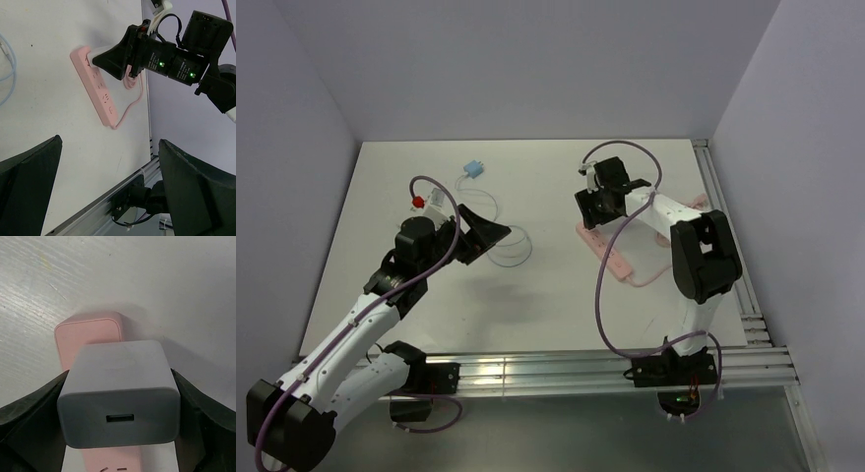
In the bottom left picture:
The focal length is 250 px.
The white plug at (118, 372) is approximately 5.1 centimeters in width.
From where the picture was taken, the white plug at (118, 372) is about 11.9 centimeters away.
